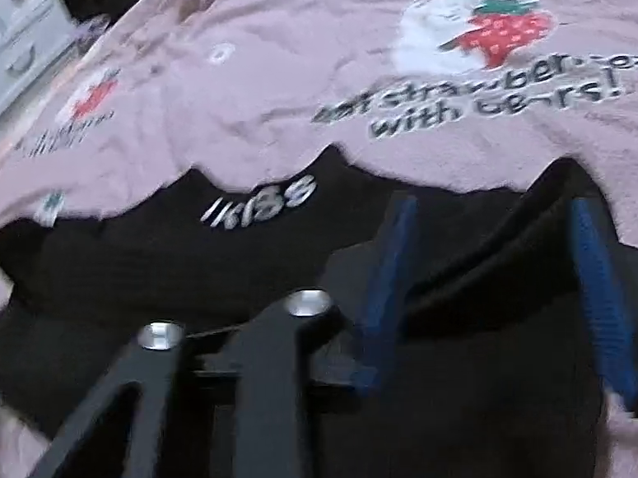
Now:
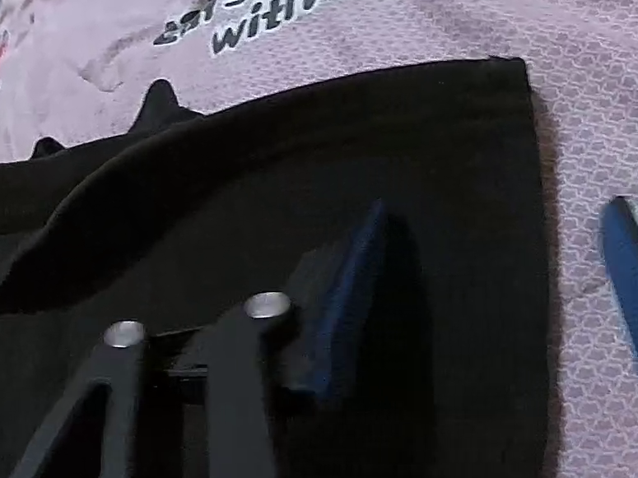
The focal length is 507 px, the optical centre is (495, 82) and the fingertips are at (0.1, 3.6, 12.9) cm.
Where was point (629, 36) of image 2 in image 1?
out of view
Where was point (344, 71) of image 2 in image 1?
[485, 161]
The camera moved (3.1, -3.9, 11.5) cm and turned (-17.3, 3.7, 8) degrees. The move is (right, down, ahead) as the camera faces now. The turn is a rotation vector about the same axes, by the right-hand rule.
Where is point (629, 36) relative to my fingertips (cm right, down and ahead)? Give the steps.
Match in image 1: out of view, so can't triangulate
Estimated depth ≈ 14.9 cm
Right of the camera = (x - centre x) × depth / focal length = (629 - 495) × 14.9 / 507 = 3.9 cm
Down from the camera = (y - centre y) × depth / focal length = (36 - 82) × 14.9 / 507 = -1.4 cm
From the fingertips = (right, down, depth) - fingertips = (3.9, -1.4, 14.9) - (0.1, 3.6, 12.9) = (3.8, -5.0, 2.0) cm
If I closed now, would that point be between the fingertips? no
